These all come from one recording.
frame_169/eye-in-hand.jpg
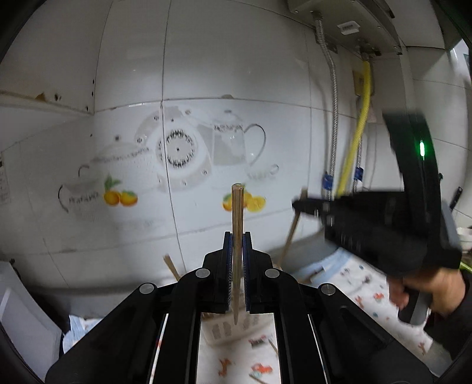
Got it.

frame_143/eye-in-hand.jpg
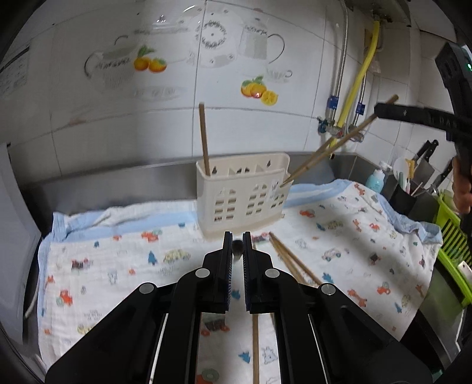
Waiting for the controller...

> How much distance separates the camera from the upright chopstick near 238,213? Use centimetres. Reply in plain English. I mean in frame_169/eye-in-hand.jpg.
Its depth is about 11.1 centimetres.
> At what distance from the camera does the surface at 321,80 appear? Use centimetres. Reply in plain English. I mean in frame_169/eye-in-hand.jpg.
Estimated at 37.2 centimetres.
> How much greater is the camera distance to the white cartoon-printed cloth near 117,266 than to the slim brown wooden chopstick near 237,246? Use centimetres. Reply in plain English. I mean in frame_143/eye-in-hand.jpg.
12.9 centimetres farther.
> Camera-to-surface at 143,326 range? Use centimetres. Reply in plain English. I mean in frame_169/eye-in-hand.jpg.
About 4.7 centimetres.
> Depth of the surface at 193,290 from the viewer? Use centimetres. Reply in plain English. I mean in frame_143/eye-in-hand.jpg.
The camera is 6.8 centimetres from the surface at 193,290.
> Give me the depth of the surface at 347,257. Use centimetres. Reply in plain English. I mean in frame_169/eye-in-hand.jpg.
Estimated at 53.3 centimetres.
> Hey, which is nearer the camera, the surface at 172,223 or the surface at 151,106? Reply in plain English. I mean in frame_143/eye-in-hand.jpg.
Should be the surface at 151,106.
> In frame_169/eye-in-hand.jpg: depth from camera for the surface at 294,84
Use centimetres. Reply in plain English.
Depth: 34.5 centimetres.
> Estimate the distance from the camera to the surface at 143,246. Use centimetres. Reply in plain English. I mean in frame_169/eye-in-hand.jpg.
About 31.4 centimetres.
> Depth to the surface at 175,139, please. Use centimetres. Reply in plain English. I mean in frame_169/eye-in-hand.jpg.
Depth: 28.7 centimetres.
